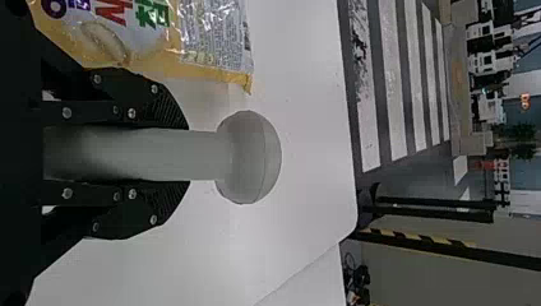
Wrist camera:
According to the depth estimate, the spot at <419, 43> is 4.02 meters from the camera.
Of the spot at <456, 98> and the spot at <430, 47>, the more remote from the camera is the spot at <456, 98>.
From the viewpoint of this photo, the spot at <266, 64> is 0.42 meters away.
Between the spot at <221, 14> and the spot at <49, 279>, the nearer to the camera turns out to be the spot at <49, 279>.
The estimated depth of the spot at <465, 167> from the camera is 6.86 meters.
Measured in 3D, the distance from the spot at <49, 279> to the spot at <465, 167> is 8.27 meters.
